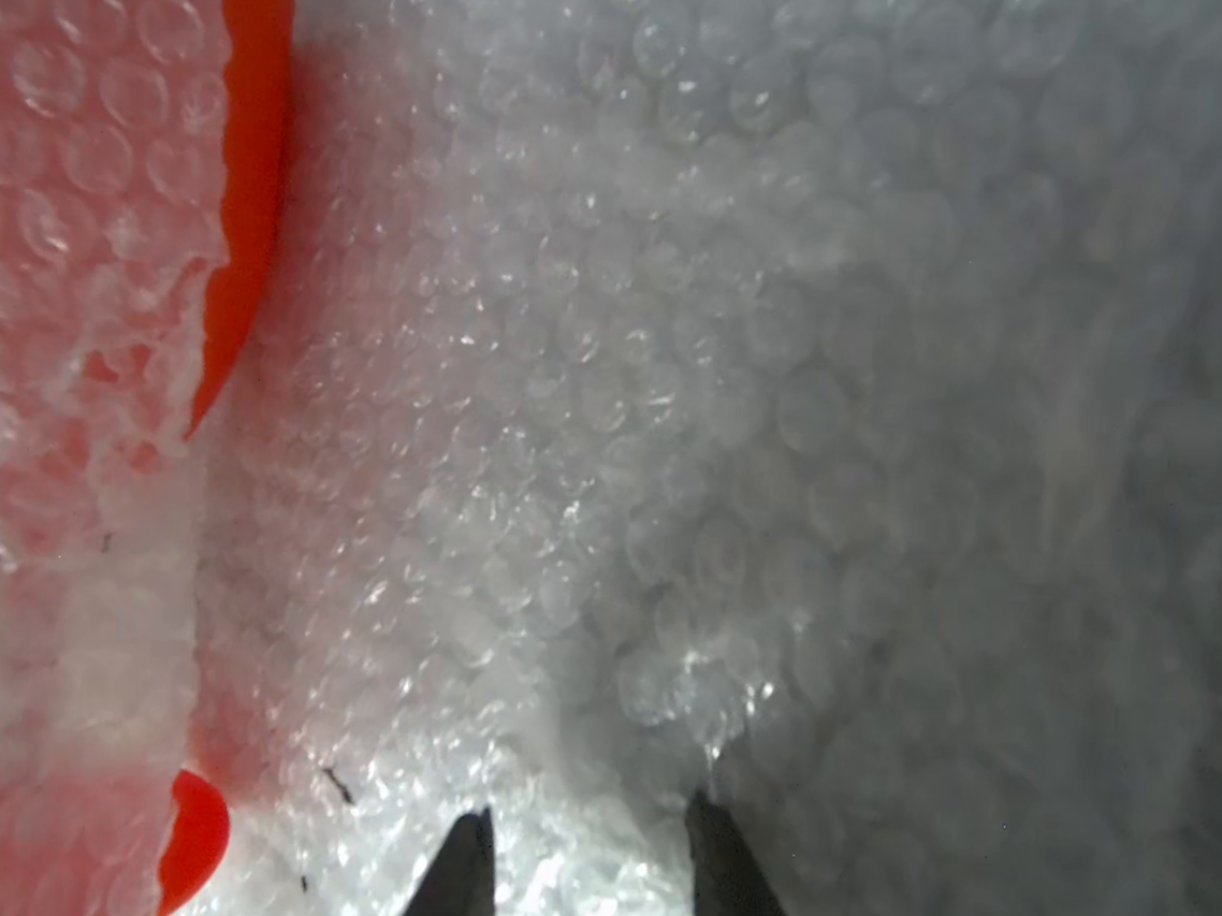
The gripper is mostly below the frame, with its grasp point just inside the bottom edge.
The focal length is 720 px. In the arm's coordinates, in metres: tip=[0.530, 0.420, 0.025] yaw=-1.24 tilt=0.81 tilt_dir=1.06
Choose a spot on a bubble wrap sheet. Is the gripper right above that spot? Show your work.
Bubble wrap sheet: pixel (777, 113)
Spot straight below the gripper: (645, 838)
Error right in the picture: about 0.025 m
Error up in the picture: about 0.090 m
Picture right, in the arm's axes = (cos(yaw), sin(yaw)) = (cos(-1.24), sin(-1.24)) = (0.325, -0.946)
Picture up, in the arm's axes = (-sin(yaw), cos(yaw)) = (0.946, 0.325)
Move = error right * picture right + error up * picture up = 0.025 * (0.325, -0.946) + 0.090 * (0.946, 0.325) = (0.093, 0.006) m
Goal = tip + move = (0.530, 0.420) + (0.093, 0.006) = (0.623, 0.426) m
Length of the move = sqrt(0.093^2 + 0.006^2) = 0.093 m
Lined up (within 0.02 m)? 0.093 >= 0.02, so no
